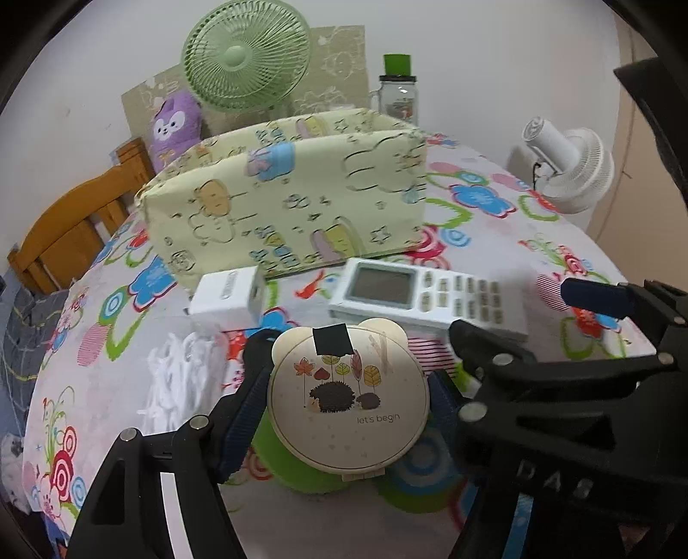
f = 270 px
**Depth estimate for the white charger block at (228, 297), please. [millimeters] A rough figure will do.**
156 millimetres.

**I want the depth gap: how far behind the round cream compact case at (348, 402) is the white remote control at (424, 295)? [millimeters] A rough figure will do.**
42 millimetres.

**How far does the camera sit from the purple plush at (174, 129)? [millimeters] A rough figure will do.**
371 millimetres.

**The pale yellow fabric box at (288, 198) and pixel (232, 101): which of them is farther from the lens?**
Pixel (232, 101).

**Which is closest to the camera between pixel (329, 459) and pixel (304, 210)?**
Pixel (329, 459).

**Can you tell how far pixel (346, 83) is from the camera? [millimeters] A rough figure will do.**
449 millimetres.

**depth of pixel (145, 144)
[millimeters] A rough figure will do.**
426 millimetres.

**I want to know how far pixel (191, 268) is from the camera. [millimeters] A rough figure will do.**
170 millimetres.

